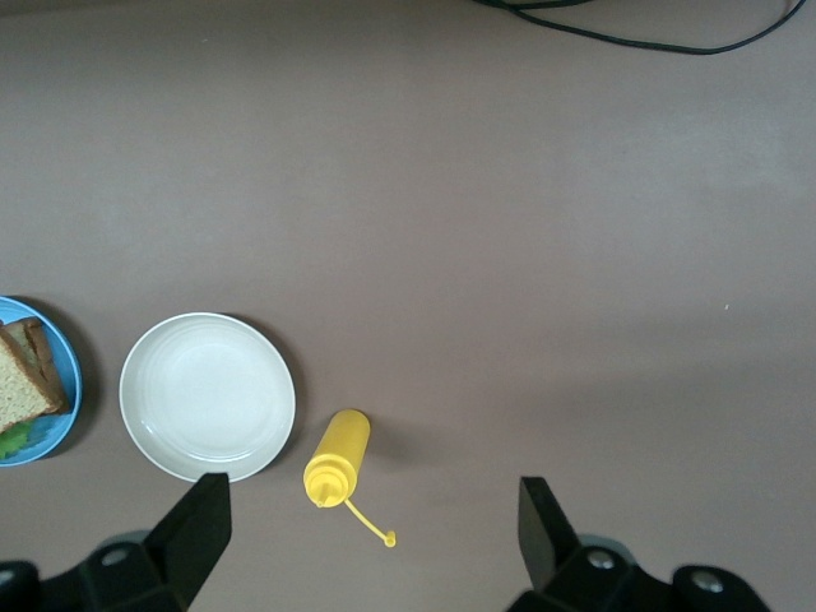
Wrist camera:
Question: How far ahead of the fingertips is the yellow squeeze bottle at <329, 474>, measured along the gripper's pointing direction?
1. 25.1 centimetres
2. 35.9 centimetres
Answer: 1

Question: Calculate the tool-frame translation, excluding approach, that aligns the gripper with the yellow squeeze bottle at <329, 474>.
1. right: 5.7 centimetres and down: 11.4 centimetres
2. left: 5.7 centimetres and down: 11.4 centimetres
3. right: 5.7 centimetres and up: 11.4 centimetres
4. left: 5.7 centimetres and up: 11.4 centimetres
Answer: 2

